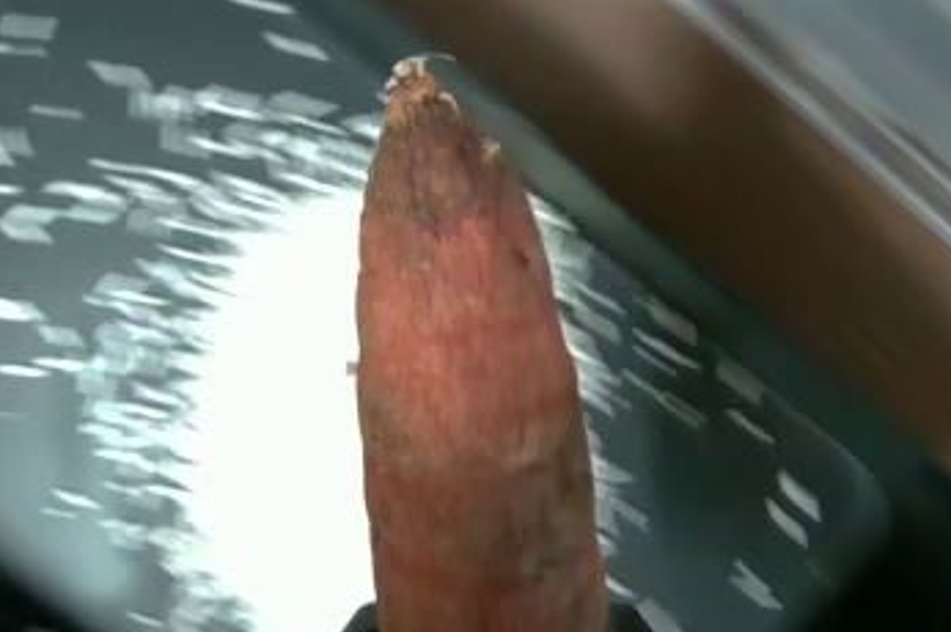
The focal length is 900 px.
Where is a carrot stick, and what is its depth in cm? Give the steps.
Position in the image: (474, 441)
Edge pixels: (364, 456), (583, 433)
Apparent size = √((583 − 364)² + (456 − 433)²) = 220 px
True size ≈ 1.9 cm
Distance from the camera = focal length × true size / apparent size = 900 × 1.9 / 220 = 7.8 cm
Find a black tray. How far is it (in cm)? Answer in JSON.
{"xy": [28, 531], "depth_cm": 22.4}
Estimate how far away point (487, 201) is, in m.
0.074
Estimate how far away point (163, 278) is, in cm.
21.2
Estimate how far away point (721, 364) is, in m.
0.211
